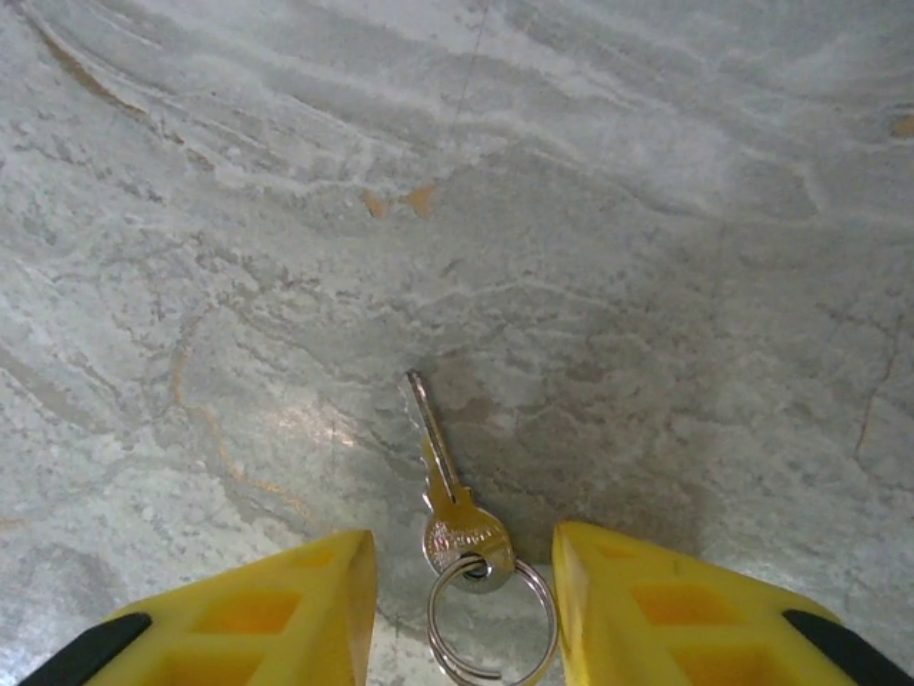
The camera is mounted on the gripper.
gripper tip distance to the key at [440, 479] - 1.3 cm
